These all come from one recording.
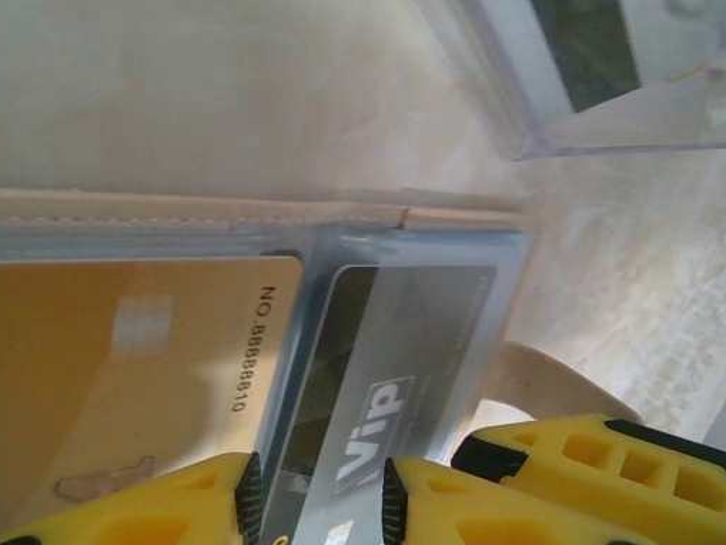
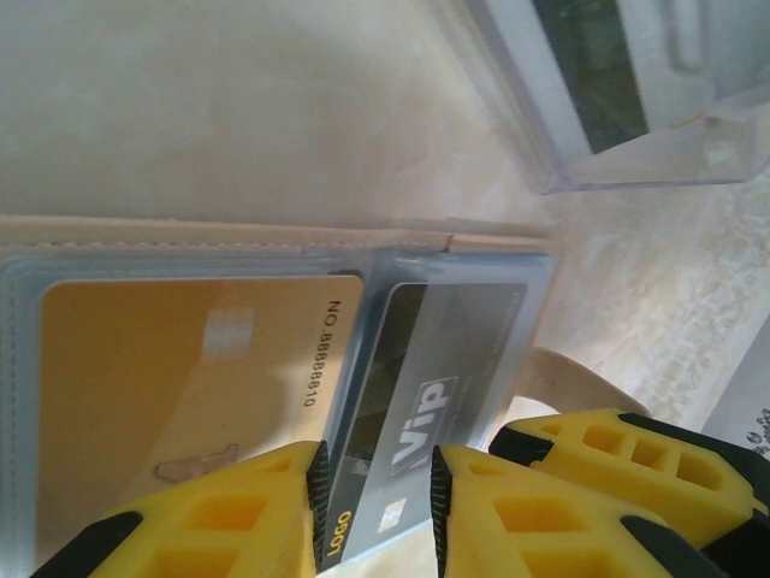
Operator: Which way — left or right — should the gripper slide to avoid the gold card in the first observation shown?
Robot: right
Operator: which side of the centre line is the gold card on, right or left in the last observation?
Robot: left
